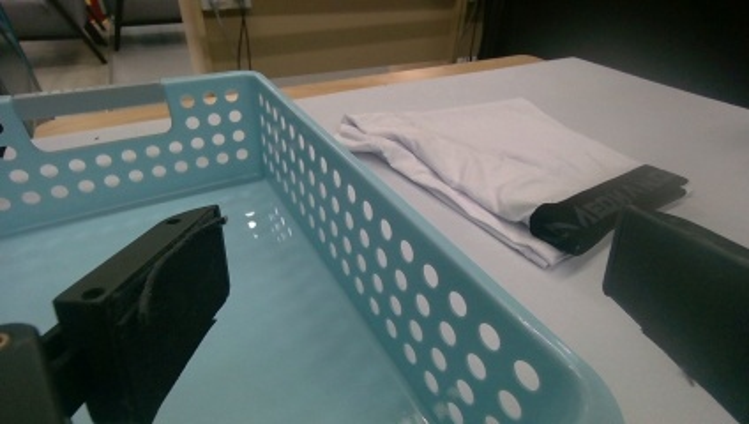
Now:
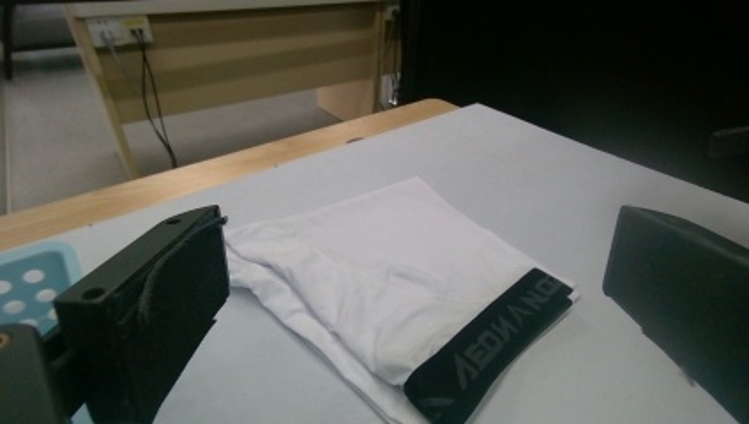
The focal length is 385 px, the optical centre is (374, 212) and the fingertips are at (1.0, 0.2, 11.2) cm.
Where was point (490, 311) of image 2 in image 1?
[604, 186]
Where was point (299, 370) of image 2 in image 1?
[429, 208]
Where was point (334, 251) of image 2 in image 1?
[451, 138]
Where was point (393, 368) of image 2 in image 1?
[517, 208]
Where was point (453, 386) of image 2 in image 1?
[575, 222]
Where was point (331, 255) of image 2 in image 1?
[448, 140]
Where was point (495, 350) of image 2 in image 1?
[612, 209]
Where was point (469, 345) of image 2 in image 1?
[587, 202]
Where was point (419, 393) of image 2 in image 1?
[547, 219]
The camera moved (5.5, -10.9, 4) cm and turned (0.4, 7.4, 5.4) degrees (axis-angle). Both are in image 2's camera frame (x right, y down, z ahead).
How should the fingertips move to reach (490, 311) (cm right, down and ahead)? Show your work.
Same point in image 1: (604, 186)
Lens distortion: small
With the camera's turn undone = (604, 186) rotated by (-0.4, -7.4, -5.4) degrees = (538, 172)
Parallax in y = 172 - 311 = -139 px
Pixels from centre = 172 - 212 = -40 px
Depth = (focal length * move down - pixels from centre * move ahead) / parallax = (385 * (-10.9) - (-40) * 4) / (-139) = (-4196.5 - (-160)) / (-139) = -4036.5 / (-139) = 29.0 cm
Right of the camera = (x - centre x) * depth / focal length = (490 - 374) * 29.0 / 385 = 8.7 cm
Down from the camera = (y - centre y) * depth / focal length = (311 - 212) * 29.0 / 385 = 7.5 cm
Offset = (right, down, depth) - fingertips = (8.7, 7.5, 29.0) - (1.0, 0.2, 11.2) = (7.7, 7.3, 17.8) cm
Between the fingers? no
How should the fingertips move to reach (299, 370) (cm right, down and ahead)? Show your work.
Same point in image 1: (429, 208)
Lens distortion: small
With the camera's turn undone = (429, 208) rotated by (-0.4, -7.4, -5.4) degrees = (378, 208)
Parallax in y = 208 - 370 = -162 px
Pixels from centre = 208 - 212 = -4 px
Depth = (focal length * move down - pixels from centre * move ahead) / parallax = (385 * (-10.9) - (-4) * 4) / (-162) = (-4196.5 - (-16)) / (-162) = -4180.5 / (-162) = 25.8 cm
Right of the camera = (x - centre x) * depth / focal length = (299 - 374) * 25.8 / 385 = -5.0 cm
Down from the camera = (y - centre y) * depth / focal length = (370 - 212) * 25.8 / 385 = 10.6 cm
Offset = (right, down, depth) - fingertips = (-5.0, 10.6, 25.8) - (1.0, 0.2, 11.2) = (-6.0, 10.4, 14.6) cm
Between the fingers? no
